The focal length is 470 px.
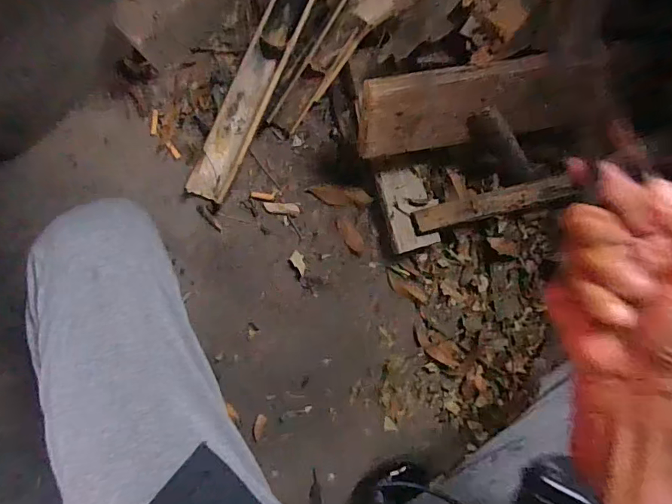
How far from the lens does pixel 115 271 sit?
401 mm

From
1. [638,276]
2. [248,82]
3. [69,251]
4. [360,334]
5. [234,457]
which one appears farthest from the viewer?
[360,334]

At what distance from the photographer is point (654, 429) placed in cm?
29.2

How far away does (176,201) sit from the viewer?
25.31 inches

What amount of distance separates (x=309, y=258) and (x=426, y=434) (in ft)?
1.048

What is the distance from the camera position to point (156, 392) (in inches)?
16.24

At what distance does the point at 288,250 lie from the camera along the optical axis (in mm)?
672

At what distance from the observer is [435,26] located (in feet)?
1.924

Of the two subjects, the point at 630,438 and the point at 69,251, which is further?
the point at 69,251

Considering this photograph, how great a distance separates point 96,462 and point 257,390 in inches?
12.41

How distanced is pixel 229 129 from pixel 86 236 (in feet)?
0.996

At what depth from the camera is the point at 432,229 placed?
2.177ft

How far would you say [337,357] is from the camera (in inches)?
27.43

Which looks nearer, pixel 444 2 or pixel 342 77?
pixel 444 2

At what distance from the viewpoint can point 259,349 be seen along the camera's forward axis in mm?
680

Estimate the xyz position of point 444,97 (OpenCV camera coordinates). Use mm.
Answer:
(123, -180, 556)

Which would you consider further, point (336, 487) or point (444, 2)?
point (336, 487)

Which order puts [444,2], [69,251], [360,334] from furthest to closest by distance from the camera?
1. [360,334]
2. [444,2]
3. [69,251]

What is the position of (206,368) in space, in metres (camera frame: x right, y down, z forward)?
(-0.133, 0.117, 0.463)

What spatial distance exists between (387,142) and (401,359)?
1.066 ft

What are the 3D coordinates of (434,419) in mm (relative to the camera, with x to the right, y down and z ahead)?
(142, 250, 725)

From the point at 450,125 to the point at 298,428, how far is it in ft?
1.530

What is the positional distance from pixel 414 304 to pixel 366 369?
119 millimetres
